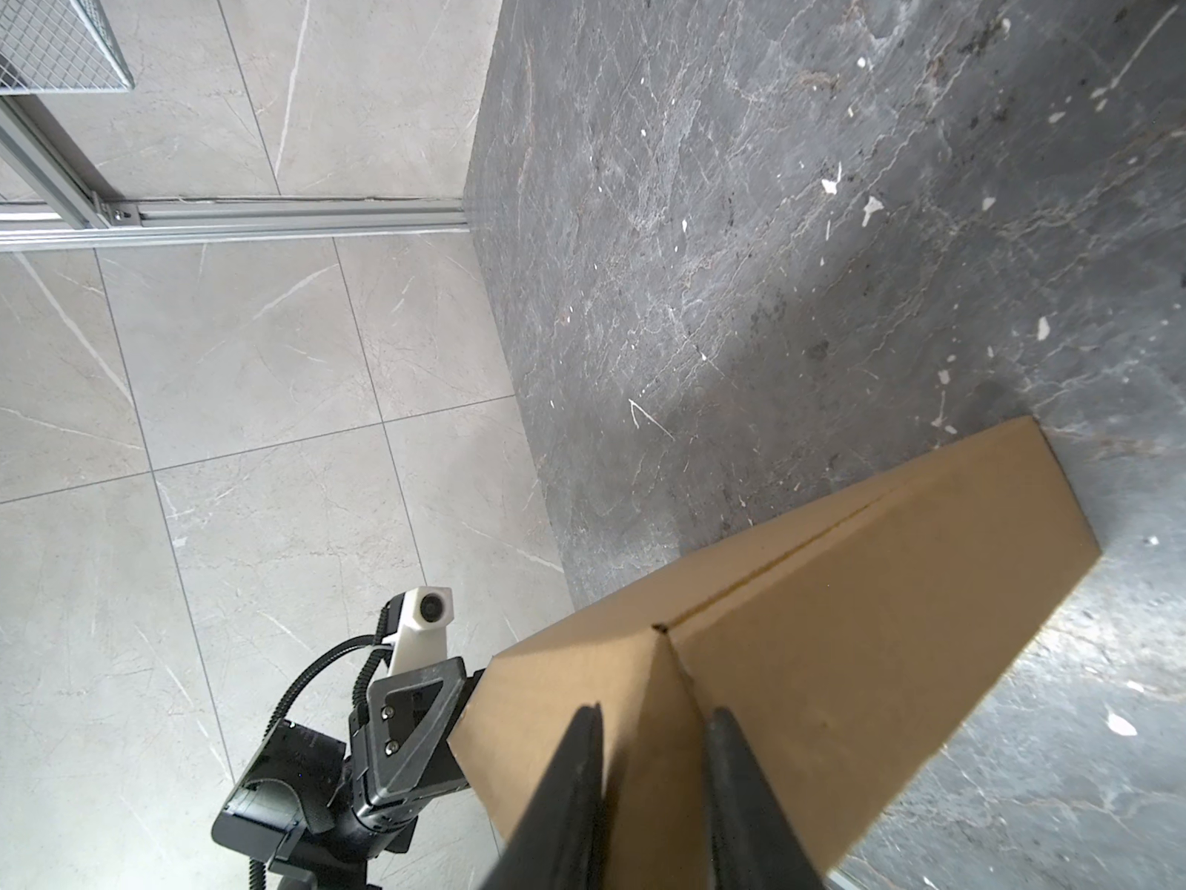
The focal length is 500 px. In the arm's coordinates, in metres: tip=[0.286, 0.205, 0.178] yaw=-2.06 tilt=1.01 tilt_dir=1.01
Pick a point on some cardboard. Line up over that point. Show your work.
Cardboard: at (854, 619)
Where the gripper would land: (1053, 492)
Offset right in the image ≈ 0.007 m (measured in the arm's xy plane; from this camera angle, the point appears left of the landing spot)
Offset up in the image ≈ 0.007 m (measured in the arm's xy plane; from this camera angle, the point appears below the landing spot)
Image right, in the arm's axes = (cos(yaw), sin(yaw)) = (cos(-2.06), sin(-2.06)) = (-0.470, -0.883)
Image up, in the arm's axes = (-sin(yaw), cos(yaw)) = (0.883, -0.470)
Move = offset right × image right + offset up × image up = 0.007 × (-0.470, -0.883) + 0.007 × (0.883, -0.470) = (0.003, -0.009) m
New position = tip + move = (0.286, 0.205) + (0.003, -0.009) = (0.289, 0.196) m
Length of the move = √(0.003² + (-0.009)²) = 0.009 m
Already lined up (within 0.02 m)? 0.009 < 0.02, so yes
